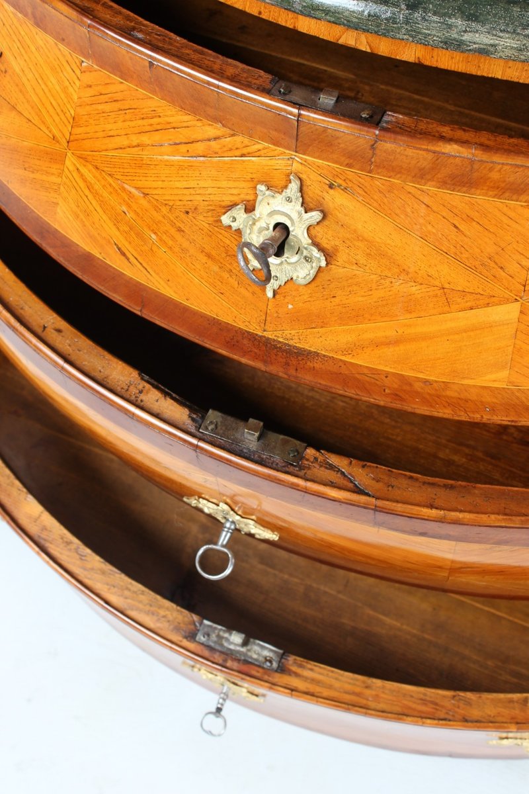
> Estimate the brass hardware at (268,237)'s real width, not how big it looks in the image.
6.5 cm
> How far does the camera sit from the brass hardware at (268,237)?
92.6 cm
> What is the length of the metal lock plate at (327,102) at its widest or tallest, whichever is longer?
7.0 cm
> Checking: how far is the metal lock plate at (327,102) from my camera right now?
86.3 cm
